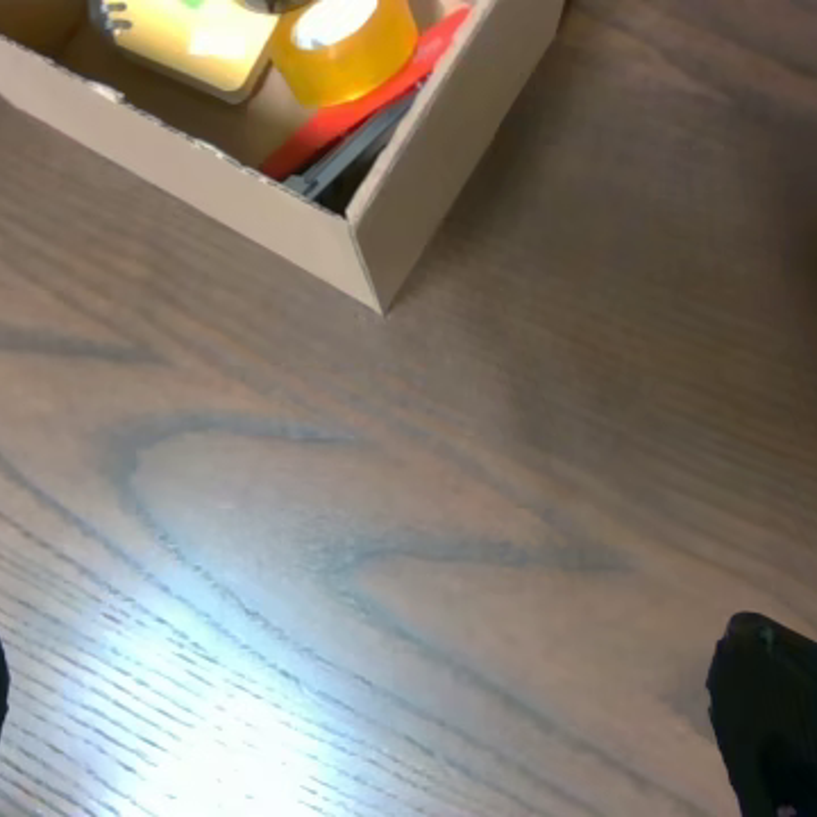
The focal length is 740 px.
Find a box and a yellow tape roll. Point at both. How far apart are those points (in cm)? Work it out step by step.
Box: at (48, 69), depth ≈ 20.9 cm
Yellow tape roll: at (346, 37), depth ≈ 25.7 cm
Gap across the image ≈ 9.1 cm
Depth gap = 25.7 − 20.9 = 4.8 cm
Total distance = √(gap across the image² + depth gap²) = √(9.1² + 4.8²) = 10.3 cm
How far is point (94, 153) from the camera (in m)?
0.31
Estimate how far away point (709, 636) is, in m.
0.26
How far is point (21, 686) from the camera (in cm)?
29.3
